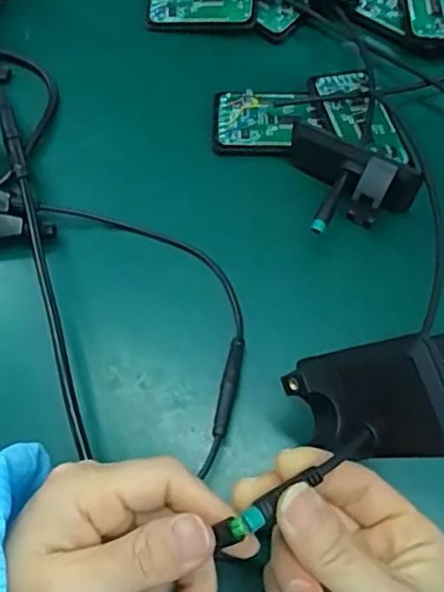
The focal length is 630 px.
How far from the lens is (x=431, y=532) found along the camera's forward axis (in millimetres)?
251

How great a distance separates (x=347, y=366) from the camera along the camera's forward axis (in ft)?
0.87

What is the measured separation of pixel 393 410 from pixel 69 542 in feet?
0.43

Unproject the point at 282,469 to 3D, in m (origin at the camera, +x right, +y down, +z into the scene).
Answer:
(0.023, 0.064, 0.242)

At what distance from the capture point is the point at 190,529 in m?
0.23

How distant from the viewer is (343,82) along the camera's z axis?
41.3 cm

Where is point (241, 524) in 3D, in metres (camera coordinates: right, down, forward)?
(0.007, 0.080, 0.231)

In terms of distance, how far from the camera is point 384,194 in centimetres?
35.5

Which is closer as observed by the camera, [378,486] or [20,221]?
[378,486]

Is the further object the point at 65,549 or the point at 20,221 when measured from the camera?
the point at 20,221

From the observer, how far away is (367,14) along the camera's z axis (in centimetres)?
44.6

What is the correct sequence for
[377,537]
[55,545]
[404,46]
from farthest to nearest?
[404,46]
[377,537]
[55,545]

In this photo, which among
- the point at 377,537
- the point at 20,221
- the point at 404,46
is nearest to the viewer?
the point at 377,537

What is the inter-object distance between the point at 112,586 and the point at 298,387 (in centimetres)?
10.3

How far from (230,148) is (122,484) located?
9.53 inches

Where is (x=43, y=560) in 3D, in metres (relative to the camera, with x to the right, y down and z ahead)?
(-0.061, 0.090, 0.225)

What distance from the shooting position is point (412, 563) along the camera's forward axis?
24.3 cm

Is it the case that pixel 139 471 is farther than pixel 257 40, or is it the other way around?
pixel 257 40

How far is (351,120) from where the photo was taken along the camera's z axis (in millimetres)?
401

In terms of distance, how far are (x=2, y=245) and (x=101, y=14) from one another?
20.4 centimetres

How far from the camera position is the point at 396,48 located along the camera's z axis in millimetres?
430

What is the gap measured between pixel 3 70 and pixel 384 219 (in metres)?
0.28

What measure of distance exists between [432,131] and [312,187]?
0.318 feet
